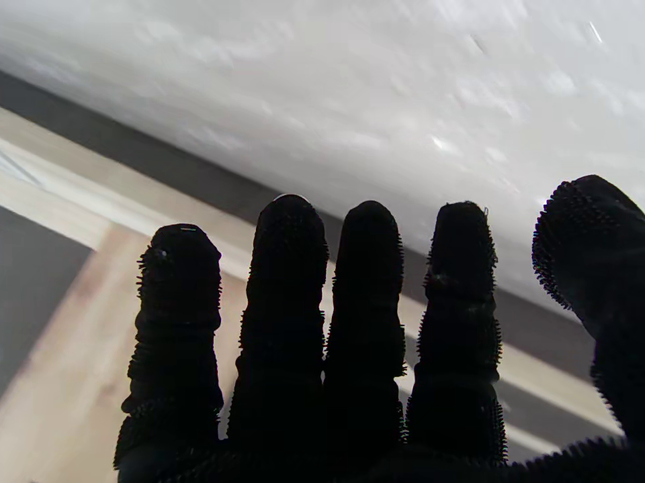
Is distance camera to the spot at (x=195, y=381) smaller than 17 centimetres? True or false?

true

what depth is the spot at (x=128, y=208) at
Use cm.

43 centimetres

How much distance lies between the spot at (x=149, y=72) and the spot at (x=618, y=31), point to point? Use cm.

29 centimetres

